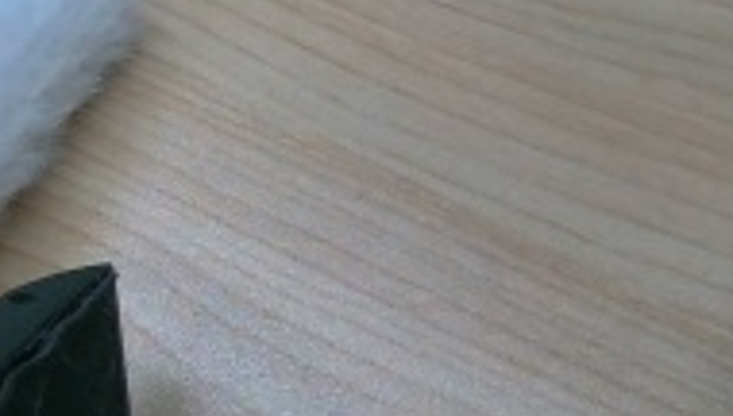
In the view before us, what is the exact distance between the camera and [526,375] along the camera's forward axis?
10.1cm

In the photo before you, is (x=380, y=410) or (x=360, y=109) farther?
(x=360, y=109)

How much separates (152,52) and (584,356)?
0.08m

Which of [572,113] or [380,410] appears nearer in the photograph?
[380,410]

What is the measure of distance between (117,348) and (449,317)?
0.04 metres

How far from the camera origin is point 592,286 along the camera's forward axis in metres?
0.11

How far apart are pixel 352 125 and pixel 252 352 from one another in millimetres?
37

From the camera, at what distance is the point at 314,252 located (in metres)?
0.11

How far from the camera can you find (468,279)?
0.357 ft

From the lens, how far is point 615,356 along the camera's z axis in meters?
0.10

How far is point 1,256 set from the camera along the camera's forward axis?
114 mm

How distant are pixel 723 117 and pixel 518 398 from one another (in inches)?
2.09

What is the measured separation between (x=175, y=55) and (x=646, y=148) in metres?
0.07

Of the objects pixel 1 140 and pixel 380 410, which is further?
pixel 1 140

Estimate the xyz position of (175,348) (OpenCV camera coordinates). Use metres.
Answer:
(-0.024, 0.018, 0.106)

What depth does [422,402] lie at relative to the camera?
101 mm

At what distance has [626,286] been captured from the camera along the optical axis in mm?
107

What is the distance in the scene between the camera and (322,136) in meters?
0.12

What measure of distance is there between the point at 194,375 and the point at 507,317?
40mm

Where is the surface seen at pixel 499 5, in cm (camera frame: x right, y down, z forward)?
(2.1, -3.2, 13.3)

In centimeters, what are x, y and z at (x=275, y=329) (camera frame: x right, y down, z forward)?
(-1.1, 1.6, 10.7)
